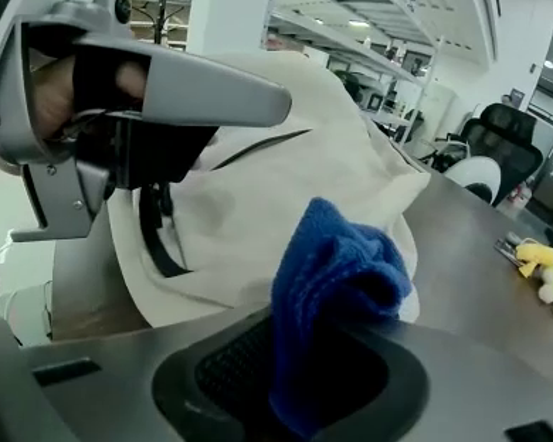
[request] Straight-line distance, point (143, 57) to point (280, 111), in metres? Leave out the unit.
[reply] 0.071
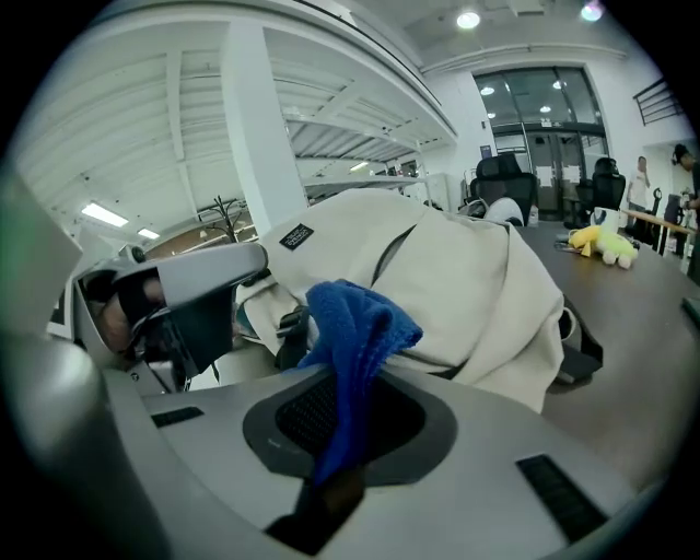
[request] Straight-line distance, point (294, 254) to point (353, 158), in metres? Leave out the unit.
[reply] 2.115
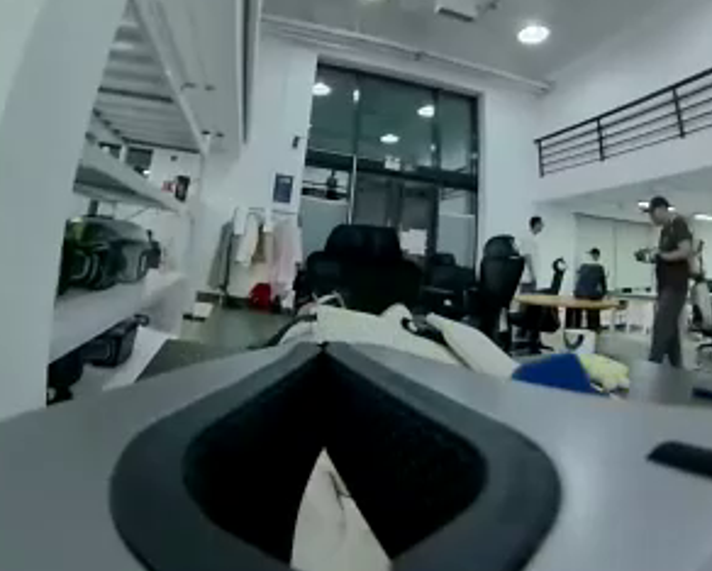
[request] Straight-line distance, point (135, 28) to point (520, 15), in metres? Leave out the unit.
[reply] 7.045
